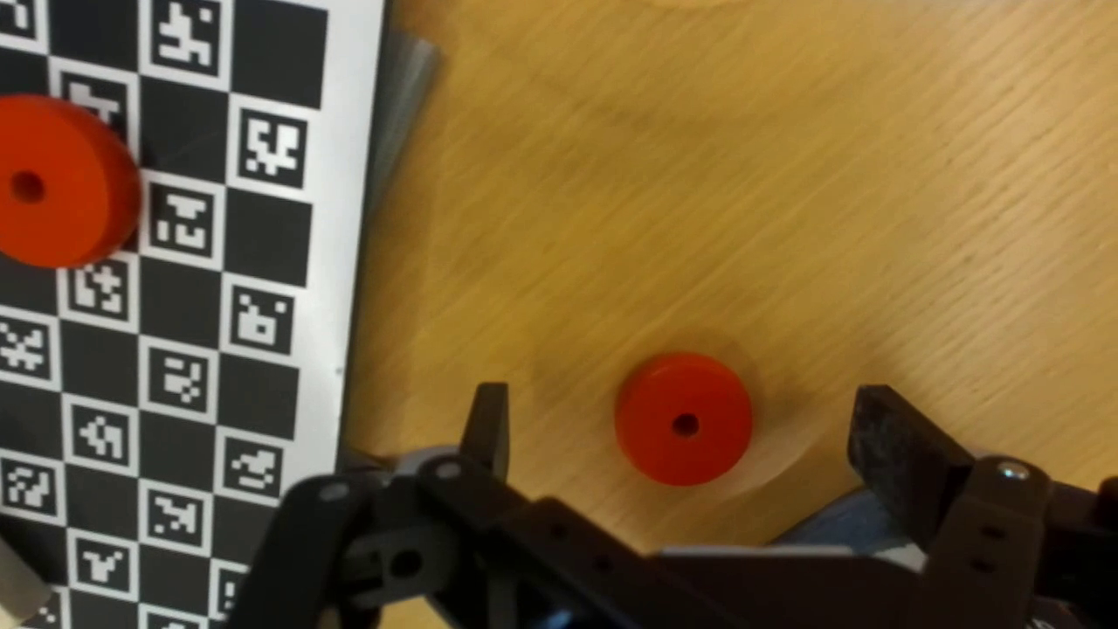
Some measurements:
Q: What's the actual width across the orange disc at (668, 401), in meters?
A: 0.037
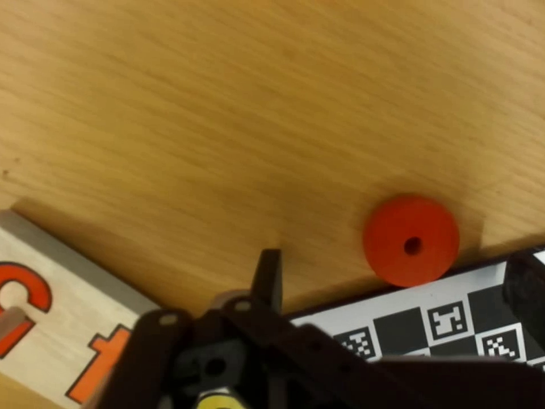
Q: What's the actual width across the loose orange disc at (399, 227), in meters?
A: 0.037
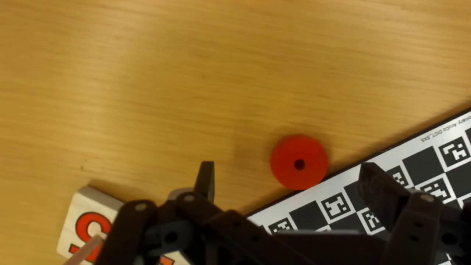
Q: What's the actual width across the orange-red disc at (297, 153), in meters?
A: 0.037
